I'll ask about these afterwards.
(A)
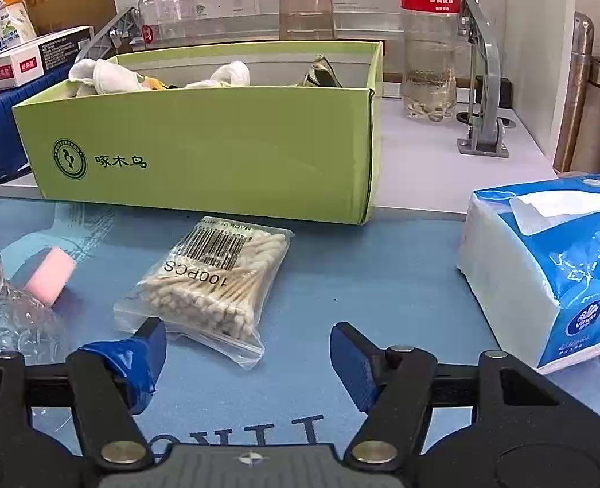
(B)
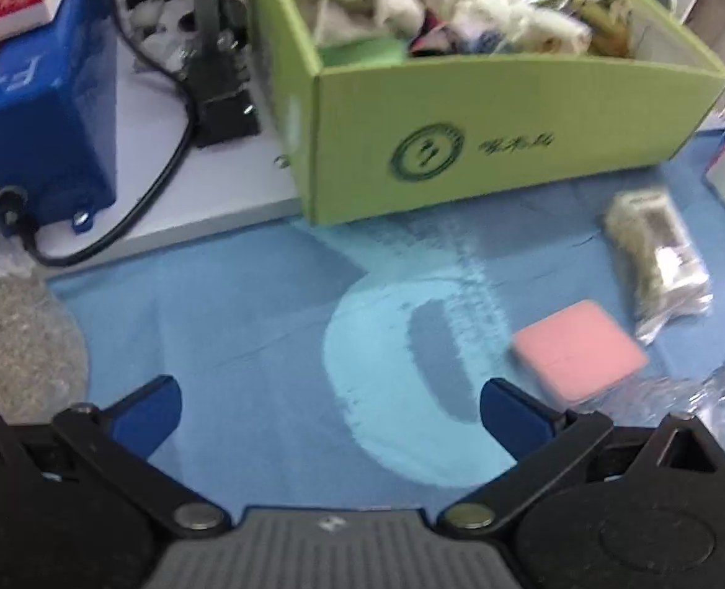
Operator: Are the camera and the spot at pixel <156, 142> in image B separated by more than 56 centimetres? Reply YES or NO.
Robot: NO
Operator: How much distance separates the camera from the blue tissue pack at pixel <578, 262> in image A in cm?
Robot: 16.4 centimetres
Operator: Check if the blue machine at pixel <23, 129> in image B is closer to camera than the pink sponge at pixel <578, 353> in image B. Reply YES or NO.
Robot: YES
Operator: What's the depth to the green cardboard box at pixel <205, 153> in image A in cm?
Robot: 26.1 centimetres
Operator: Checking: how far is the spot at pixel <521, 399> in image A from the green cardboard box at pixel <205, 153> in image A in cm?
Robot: 23.0 centimetres
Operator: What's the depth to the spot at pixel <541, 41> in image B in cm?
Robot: 21.3 centimetres
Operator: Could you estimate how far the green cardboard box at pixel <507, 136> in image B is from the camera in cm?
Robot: 19.4 centimetres
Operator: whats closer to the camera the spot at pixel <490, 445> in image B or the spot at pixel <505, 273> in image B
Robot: The spot at pixel <490, 445> in image B
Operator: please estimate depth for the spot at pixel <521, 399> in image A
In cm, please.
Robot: 7.7 centimetres
